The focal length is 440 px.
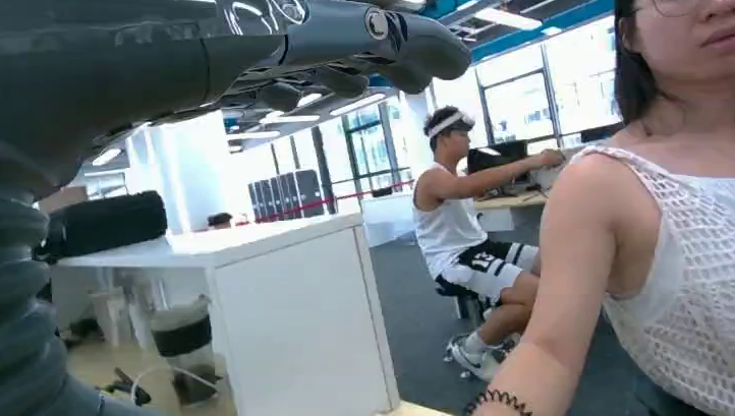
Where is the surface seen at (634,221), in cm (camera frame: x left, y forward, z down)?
(-32.1, 53.3, 1.6)

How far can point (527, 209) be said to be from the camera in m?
2.57

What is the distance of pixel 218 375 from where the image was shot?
672 mm

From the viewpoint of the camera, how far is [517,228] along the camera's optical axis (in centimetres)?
260.3

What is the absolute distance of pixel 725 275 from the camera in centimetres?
48.9

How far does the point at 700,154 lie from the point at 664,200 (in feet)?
0.29

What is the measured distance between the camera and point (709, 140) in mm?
554

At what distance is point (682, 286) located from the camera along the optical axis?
1.677ft

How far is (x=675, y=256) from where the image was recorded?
51.3 cm

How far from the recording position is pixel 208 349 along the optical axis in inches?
26.07

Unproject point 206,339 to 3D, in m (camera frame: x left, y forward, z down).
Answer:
(0.248, 0.662, 0.201)

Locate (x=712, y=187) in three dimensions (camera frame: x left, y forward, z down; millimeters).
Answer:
(-403, 518, -24)

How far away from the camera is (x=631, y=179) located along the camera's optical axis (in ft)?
1.79
